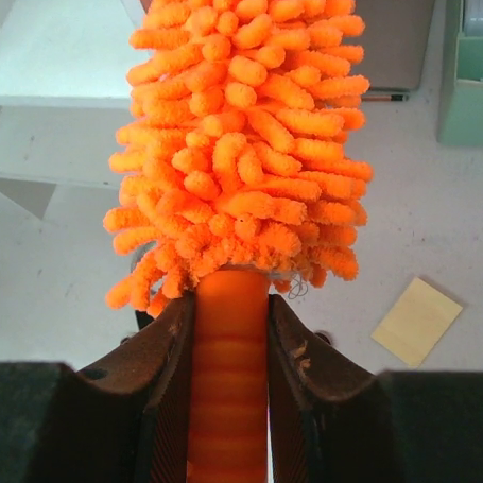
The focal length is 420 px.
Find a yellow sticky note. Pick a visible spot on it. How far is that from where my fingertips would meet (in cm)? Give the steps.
Where the fingertips would meet: at (233, 300), depth ≈ 14.9 cm
Yellow sticky note: at (415, 321), depth ≈ 40.9 cm
Forward = object depth - fingertip depth = 40.9 - 14.9 = 26.0 cm
Right of the fingertips ≈ 17.5 cm
Down from the fingertips ≈ 5.0 cm
Distance = sqrt(forward^2 + right^2 + down^2) = sqrt(26.0^2 + 17.5^2 + 5.0^2) = 31.7 cm
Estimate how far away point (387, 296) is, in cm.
42.9
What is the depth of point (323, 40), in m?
0.144
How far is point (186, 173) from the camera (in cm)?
13.3
